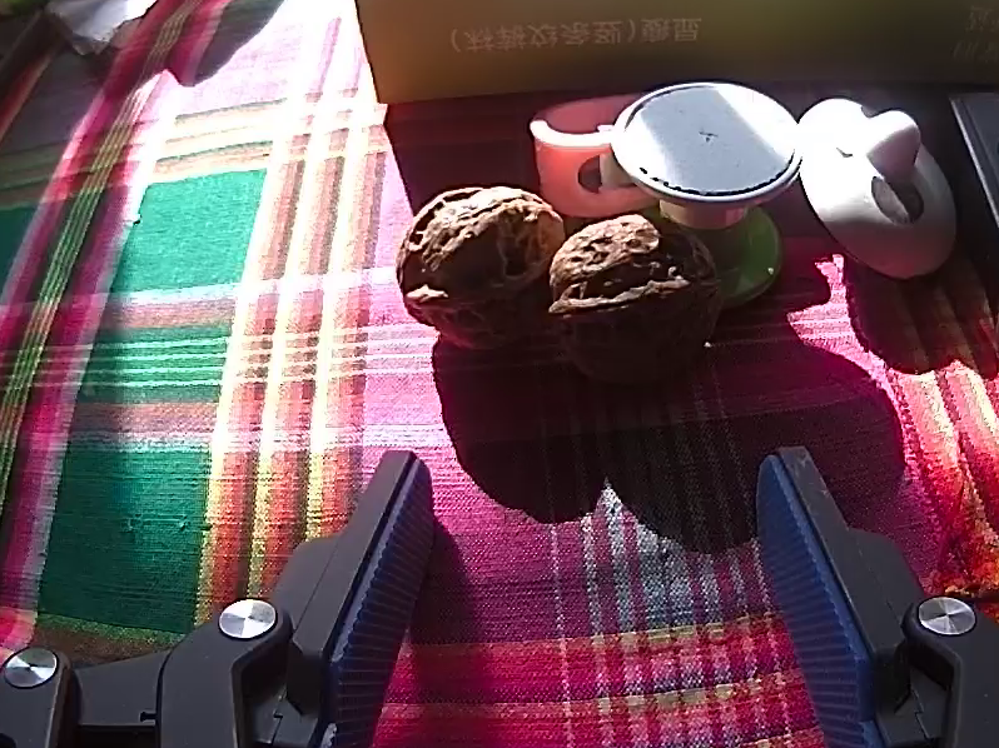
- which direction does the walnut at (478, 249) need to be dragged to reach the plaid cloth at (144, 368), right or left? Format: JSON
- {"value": "left"}
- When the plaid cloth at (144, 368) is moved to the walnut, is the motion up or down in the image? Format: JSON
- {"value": "up"}
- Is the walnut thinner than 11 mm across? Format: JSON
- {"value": false}
